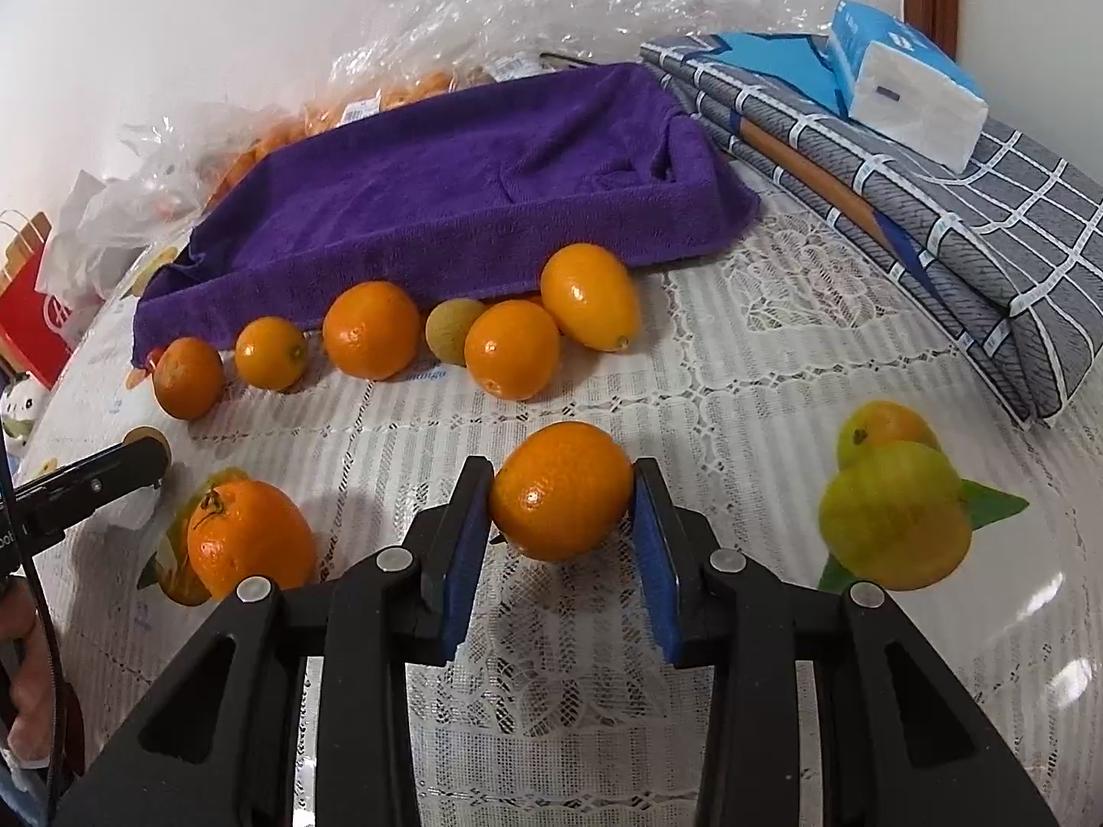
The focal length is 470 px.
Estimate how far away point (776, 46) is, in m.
0.281
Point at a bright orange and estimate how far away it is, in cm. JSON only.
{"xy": [562, 488], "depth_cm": 10.0}
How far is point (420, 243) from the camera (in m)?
0.179
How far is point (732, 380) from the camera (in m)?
0.150
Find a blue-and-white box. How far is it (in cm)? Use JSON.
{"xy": [899, 86], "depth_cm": 18.3}
